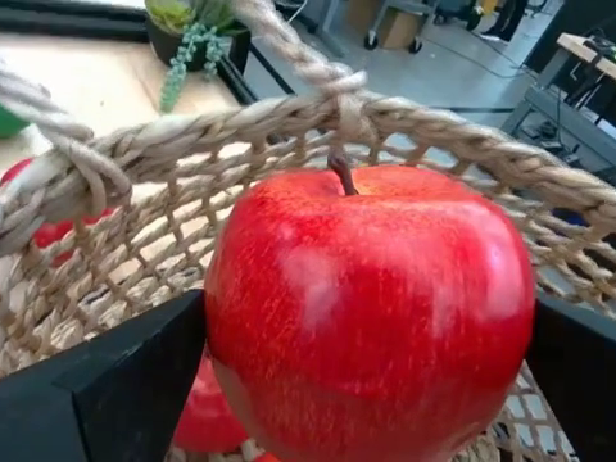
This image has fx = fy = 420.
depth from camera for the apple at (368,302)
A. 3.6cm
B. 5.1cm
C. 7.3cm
C

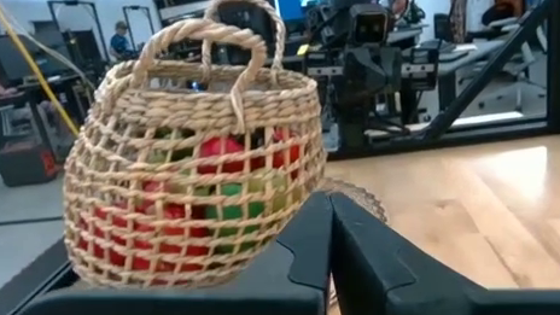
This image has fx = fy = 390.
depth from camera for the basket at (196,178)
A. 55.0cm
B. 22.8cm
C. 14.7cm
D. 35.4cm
D

